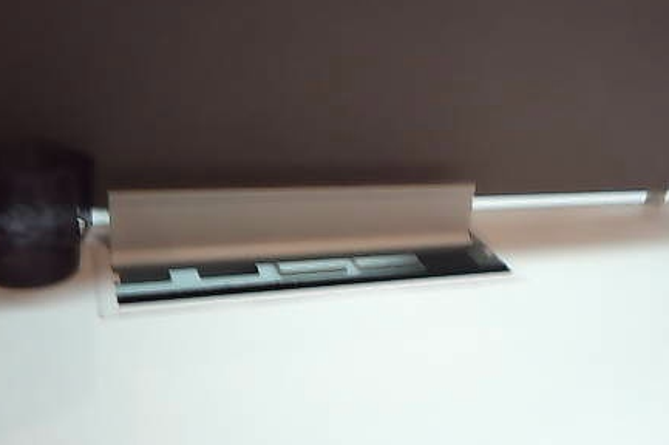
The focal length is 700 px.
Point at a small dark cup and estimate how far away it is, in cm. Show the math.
Position in the image: (28, 212)
Endpoints: (30, 141), (30, 288)
Span in the image = 288 - 141 = 147 px
Actual span ≈ 11.7 cm
Distance = focal length * actual span / span in the image = 700 * 11.7 / 147 = 55.7 cm
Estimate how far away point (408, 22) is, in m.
0.667
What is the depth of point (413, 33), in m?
0.675
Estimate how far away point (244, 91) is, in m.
0.639
